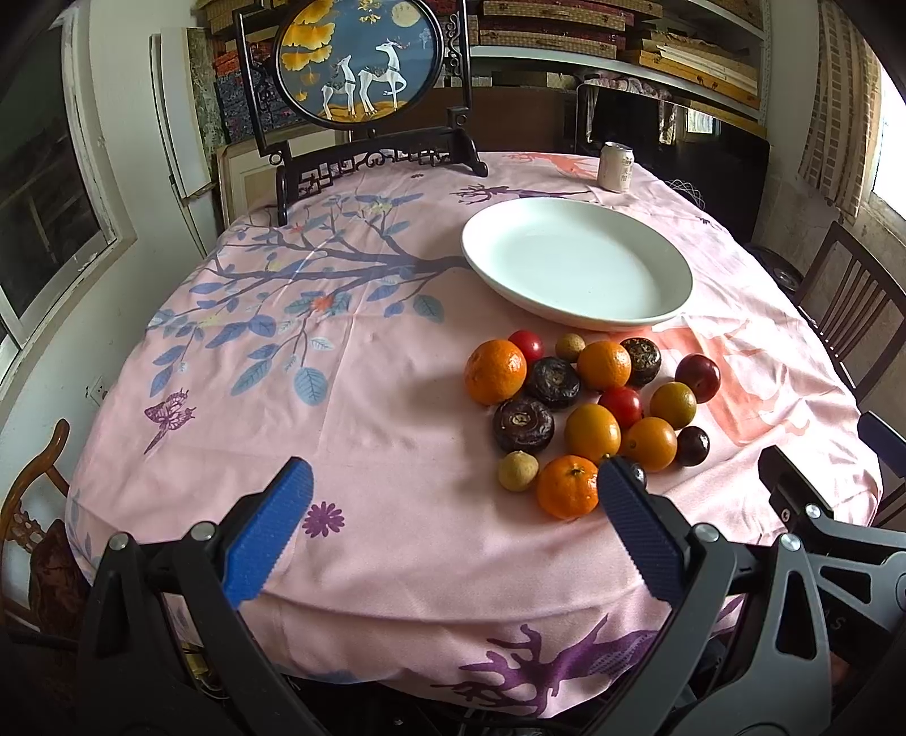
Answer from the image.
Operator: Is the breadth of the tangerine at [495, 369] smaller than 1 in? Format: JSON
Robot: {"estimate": false}
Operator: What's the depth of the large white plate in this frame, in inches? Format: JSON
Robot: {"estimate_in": 14.0}
